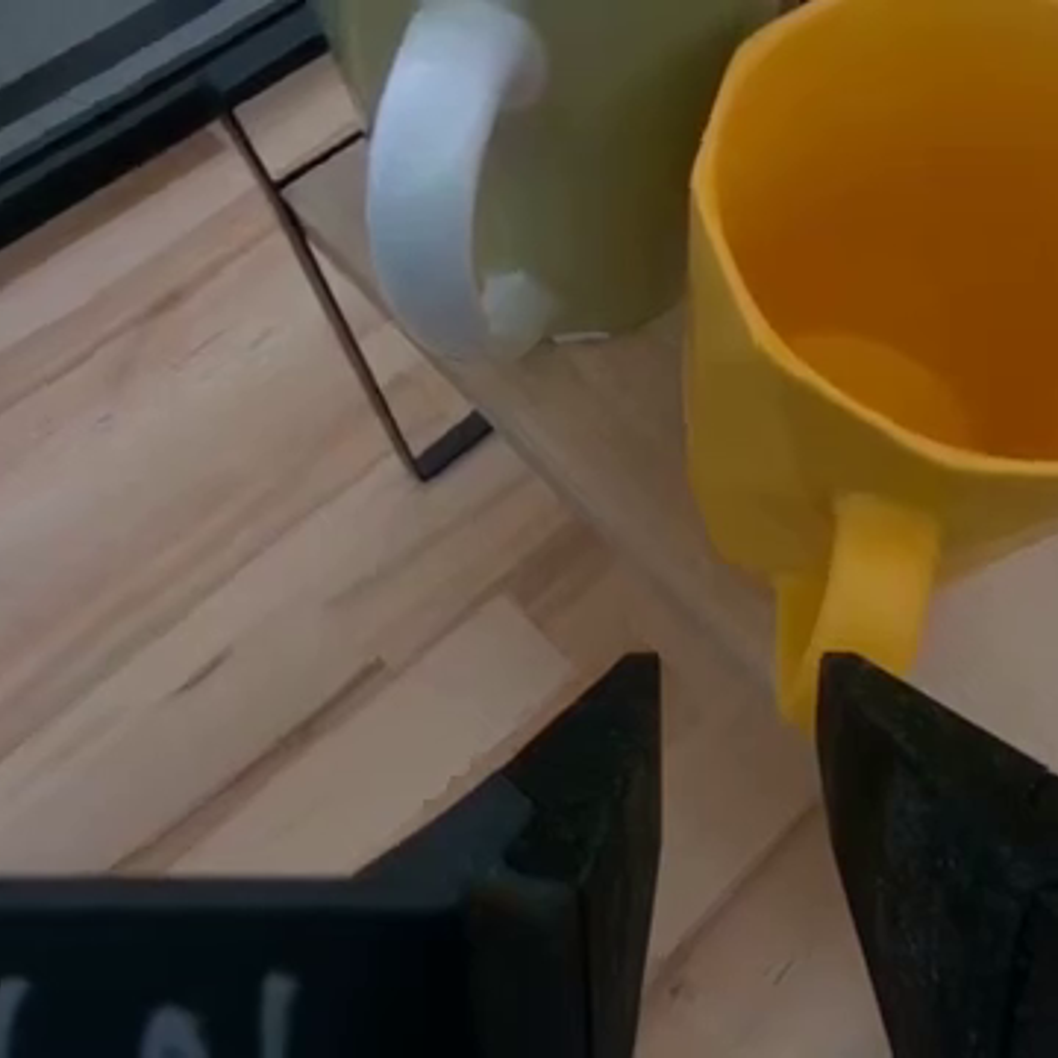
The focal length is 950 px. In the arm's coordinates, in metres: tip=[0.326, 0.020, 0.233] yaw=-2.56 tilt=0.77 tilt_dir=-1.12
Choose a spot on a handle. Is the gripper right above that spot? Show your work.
Handle: at (471, 63)
Going straight down, the gripper lands at: (611, 868)
Offset right in the image: about -0.039 m
Offset up in the image: about 0.085 m
Image right, in the arm's axes = (cos(yaw), sin(yaw)) = (cos(-2.56), sin(-2.56)) = (-0.836, -0.549)
Image up, in the arm's axes = (-sin(yaw), cos(yaw)) = (0.549, -0.836)
Move = offset right * image right + offset up * image up = -0.039 * (-0.836, -0.549) + 0.085 * (0.549, -0.836) = (0.079, -0.050) m
Target = tip + move = (0.326, 0.020) + (0.079, -0.050) = (0.405, -0.030) m
Distance to move = sqrt(0.079^2 + (-0.050)^2) = 0.093 m
Lined up (within 0.02 m)? 0.093 >= 0.02, so no
